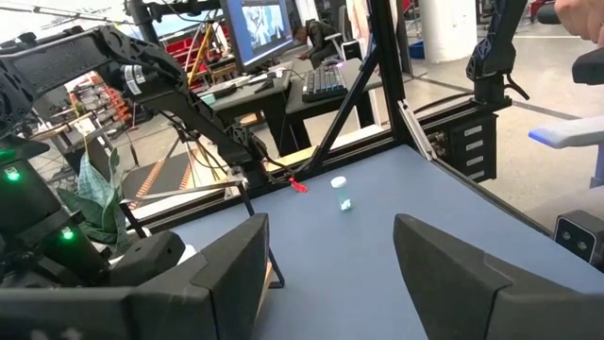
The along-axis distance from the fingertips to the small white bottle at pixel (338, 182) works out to 41.9 centimetres.
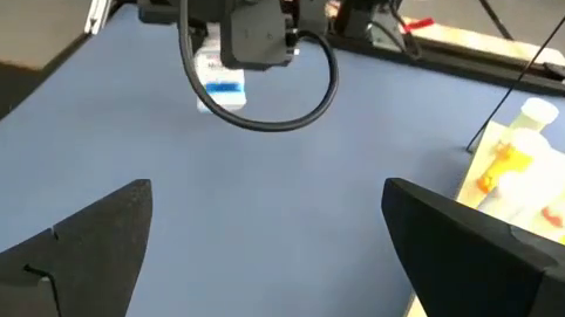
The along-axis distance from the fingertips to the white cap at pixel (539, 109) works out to 23.6 centimetres.
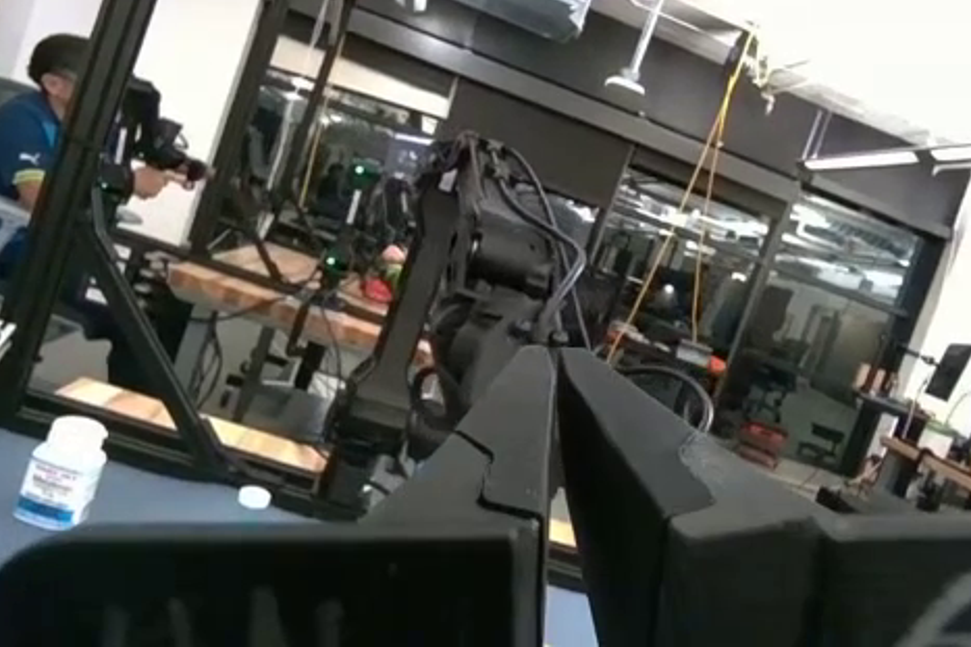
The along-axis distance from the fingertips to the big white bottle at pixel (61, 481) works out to 24.8 centimetres.
